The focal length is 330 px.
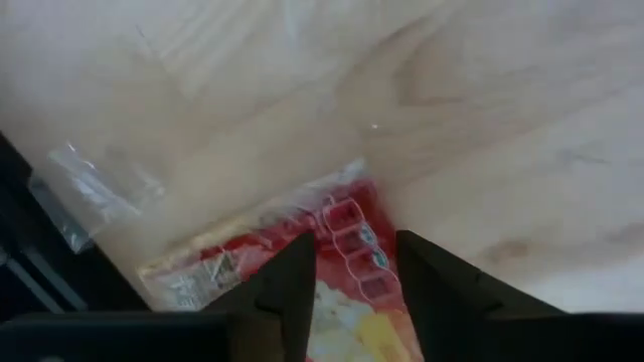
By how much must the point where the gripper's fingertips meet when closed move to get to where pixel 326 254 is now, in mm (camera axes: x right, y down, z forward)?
(-9, 9, 23)

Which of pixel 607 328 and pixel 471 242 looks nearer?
pixel 607 328

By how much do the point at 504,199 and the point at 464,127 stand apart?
0.033 m

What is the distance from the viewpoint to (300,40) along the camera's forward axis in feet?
0.370

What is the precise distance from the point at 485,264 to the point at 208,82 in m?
0.134

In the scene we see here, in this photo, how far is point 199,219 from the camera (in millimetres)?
150

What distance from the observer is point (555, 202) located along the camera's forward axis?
121 millimetres

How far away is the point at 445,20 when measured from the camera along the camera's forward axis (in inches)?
4.08

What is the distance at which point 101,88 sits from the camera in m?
0.132

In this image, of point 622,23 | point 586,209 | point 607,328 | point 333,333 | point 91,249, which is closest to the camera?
point 607,328

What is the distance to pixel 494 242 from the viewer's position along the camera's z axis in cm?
13.2

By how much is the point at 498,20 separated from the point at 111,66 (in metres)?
0.141

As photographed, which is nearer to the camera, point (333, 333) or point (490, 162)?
point (490, 162)

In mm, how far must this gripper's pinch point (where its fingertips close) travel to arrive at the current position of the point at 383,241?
23

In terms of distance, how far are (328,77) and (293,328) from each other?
8.4 cm

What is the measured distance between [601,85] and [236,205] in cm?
14.0

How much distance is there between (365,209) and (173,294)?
109 mm

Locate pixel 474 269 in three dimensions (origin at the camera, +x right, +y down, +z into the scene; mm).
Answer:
(35, 20, 75)

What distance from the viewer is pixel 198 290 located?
0.516 ft

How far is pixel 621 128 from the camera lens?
108 mm

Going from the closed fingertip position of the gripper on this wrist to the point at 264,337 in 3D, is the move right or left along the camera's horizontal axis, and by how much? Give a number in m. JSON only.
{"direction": "left", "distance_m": 0.019}

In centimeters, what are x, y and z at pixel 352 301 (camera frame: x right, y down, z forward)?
(1.2, 4.8, 13.4)

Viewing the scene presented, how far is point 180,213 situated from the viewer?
0.150 m

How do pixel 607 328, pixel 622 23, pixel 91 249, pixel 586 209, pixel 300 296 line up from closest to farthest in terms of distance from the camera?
pixel 607 328 → pixel 300 296 → pixel 622 23 → pixel 586 209 → pixel 91 249

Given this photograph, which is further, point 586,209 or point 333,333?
point 333,333

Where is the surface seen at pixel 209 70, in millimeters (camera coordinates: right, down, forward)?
(-43, -43, 122)

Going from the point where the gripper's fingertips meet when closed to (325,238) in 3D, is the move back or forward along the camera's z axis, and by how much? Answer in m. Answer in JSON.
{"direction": "forward", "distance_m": 0.023}
